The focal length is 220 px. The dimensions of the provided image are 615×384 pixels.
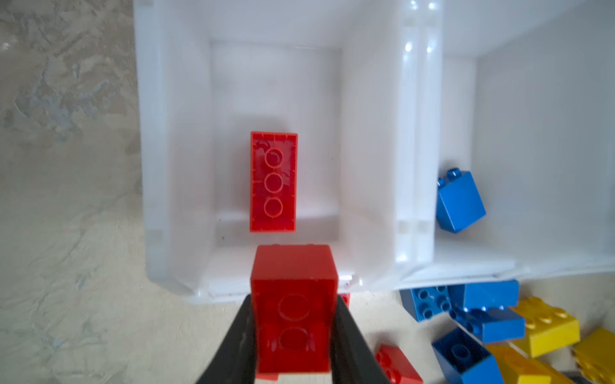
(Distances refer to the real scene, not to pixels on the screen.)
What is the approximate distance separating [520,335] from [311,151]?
0.715 ft

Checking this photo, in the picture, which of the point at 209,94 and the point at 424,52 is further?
the point at 209,94

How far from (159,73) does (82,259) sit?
159 mm

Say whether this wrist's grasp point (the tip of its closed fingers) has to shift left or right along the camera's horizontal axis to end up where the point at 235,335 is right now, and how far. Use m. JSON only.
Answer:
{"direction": "left", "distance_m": 0.019}

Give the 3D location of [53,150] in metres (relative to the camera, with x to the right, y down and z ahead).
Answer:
(-0.174, -0.024, 0.154)

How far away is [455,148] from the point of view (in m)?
0.188

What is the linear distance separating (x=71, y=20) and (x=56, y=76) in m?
0.038

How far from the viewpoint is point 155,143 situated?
0.089m

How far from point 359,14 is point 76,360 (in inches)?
12.10

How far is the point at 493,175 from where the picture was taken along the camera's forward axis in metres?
0.174

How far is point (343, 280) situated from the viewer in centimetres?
13.9

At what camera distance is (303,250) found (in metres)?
0.089

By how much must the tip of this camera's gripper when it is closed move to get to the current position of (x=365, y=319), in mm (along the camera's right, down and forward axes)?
(61, 60, 97)

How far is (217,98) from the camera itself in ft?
0.537

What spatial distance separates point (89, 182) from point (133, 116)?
0.185 ft

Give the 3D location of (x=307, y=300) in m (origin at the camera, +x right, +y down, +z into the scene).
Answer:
(0.003, 0.038, 0.076)

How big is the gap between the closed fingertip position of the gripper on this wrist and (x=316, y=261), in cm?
2.7

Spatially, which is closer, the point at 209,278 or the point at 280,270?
the point at 280,270

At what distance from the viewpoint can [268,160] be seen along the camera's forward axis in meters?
0.149

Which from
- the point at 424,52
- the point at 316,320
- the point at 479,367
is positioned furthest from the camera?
the point at 479,367

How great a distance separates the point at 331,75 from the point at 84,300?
25.0 cm

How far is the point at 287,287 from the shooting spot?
0.075 m

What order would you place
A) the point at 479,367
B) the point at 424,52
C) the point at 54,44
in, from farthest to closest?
the point at 479,367 > the point at 54,44 > the point at 424,52

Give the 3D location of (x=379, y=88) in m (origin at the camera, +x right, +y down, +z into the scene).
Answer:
(0.044, -0.048, 0.114)

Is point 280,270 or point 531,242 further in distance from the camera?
point 531,242

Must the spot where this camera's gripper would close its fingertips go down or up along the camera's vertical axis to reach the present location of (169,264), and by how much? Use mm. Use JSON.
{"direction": "up", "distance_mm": 19}

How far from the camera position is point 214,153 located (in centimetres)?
16.6
